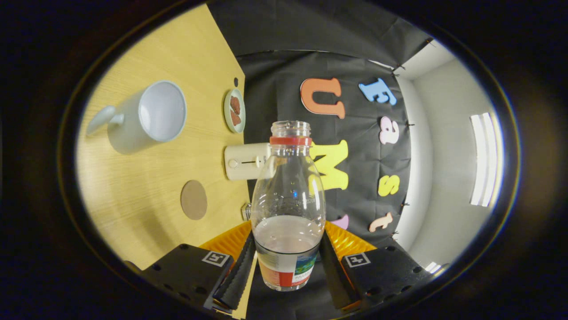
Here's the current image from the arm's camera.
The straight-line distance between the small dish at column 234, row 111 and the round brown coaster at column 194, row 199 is 17.2 inches.
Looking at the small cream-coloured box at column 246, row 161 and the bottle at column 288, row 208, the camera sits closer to the bottle.
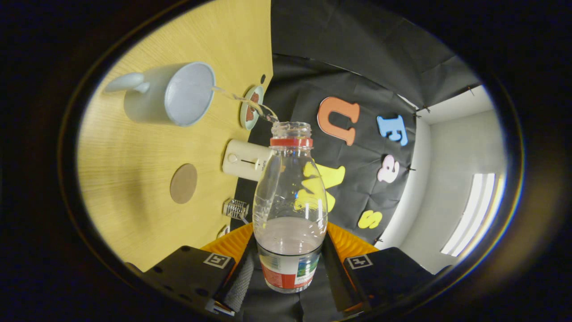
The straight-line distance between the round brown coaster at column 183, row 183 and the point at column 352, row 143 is 37.4 inches.
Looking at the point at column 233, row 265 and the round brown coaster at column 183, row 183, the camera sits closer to the point at column 233, row 265.
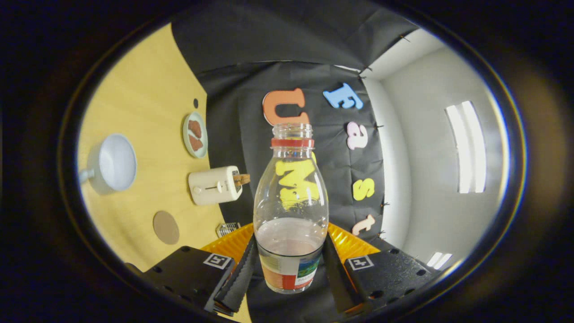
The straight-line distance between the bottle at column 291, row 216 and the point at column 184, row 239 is 15.2 inches.
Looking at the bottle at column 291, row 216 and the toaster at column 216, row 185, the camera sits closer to the bottle.
